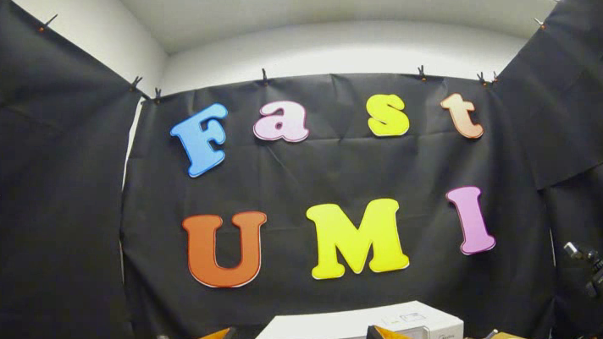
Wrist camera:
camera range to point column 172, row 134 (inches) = 42.5
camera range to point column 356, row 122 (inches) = 43.4
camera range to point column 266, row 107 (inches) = 45.3
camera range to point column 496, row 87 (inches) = 44.4
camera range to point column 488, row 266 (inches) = 30.1
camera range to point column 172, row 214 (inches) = 35.7
